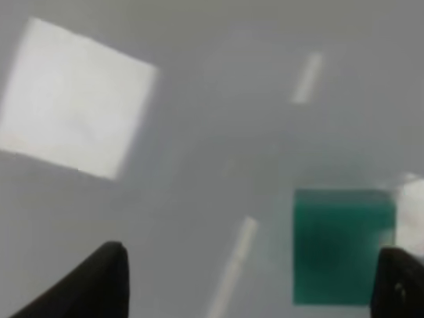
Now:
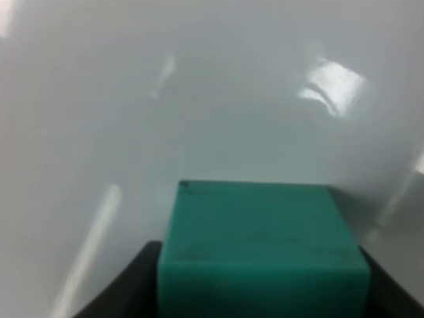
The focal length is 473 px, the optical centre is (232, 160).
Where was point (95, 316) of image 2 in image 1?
on the gripper
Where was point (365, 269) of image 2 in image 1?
on the gripper
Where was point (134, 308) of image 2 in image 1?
on the gripper
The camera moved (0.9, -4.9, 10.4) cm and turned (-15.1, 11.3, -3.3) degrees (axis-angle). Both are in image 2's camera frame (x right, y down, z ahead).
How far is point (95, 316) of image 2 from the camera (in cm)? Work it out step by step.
In image 1: it moves with the camera, so can't triangulate
Depth: about 8.6 cm
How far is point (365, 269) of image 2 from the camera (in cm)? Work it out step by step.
In image 1: it moves with the camera, so can't triangulate
Depth: about 9.8 cm
